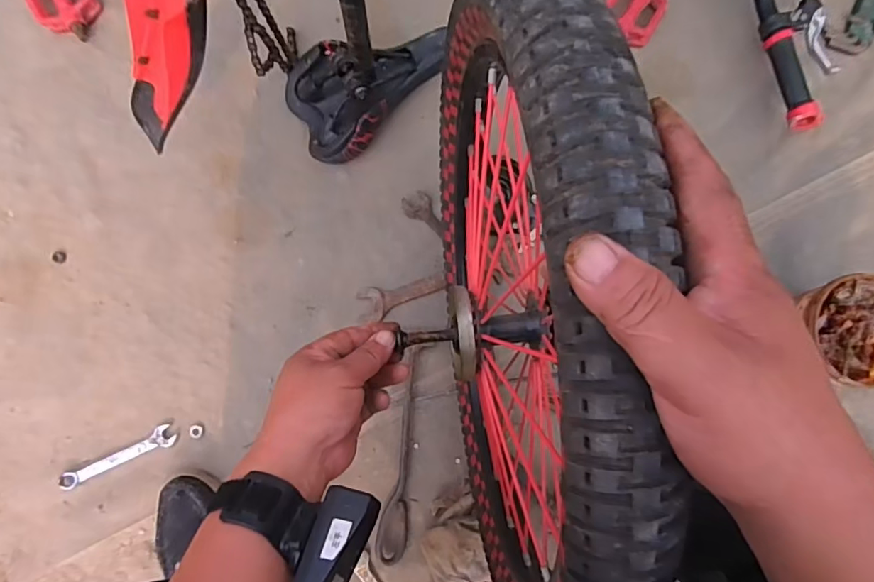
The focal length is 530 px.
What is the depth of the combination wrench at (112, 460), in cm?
68.1
